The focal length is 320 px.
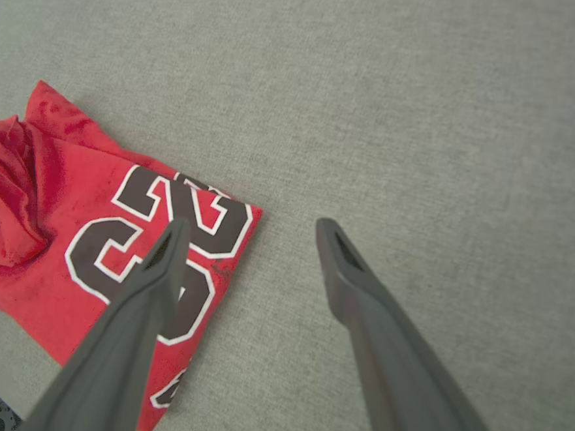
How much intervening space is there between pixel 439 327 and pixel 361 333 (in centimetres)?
10.4

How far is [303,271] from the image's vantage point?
17.8 cm

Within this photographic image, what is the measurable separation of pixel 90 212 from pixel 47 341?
0.251ft

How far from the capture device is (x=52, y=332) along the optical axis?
0.162 meters

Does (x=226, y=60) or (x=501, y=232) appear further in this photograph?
(x=226, y=60)

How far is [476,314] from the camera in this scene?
6.30 inches

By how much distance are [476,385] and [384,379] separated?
0.393ft

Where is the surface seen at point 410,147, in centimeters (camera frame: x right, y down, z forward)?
(6.8, -3.9, 18.5)

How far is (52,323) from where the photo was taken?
0.532ft

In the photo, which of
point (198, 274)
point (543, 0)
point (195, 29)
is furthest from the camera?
point (195, 29)

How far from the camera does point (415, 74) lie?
0.649 feet

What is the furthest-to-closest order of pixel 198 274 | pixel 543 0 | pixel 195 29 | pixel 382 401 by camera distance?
pixel 195 29 → pixel 543 0 → pixel 198 274 → pixel 382 401

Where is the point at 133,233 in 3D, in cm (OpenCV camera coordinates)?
(-8.5, 1.0, 16.8)

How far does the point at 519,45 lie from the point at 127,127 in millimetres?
260

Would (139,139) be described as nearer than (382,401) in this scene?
No

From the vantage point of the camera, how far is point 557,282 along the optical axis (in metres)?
0.158

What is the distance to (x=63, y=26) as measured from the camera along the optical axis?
0.937 ft

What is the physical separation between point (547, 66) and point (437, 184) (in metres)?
0.095

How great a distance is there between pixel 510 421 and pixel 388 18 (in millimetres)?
235

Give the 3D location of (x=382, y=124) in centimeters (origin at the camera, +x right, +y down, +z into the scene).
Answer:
(5.5, -5.3, 19.1)

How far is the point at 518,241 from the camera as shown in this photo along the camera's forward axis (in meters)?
0.165

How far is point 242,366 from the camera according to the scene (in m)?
0.175

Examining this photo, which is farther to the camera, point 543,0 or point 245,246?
point 543,0
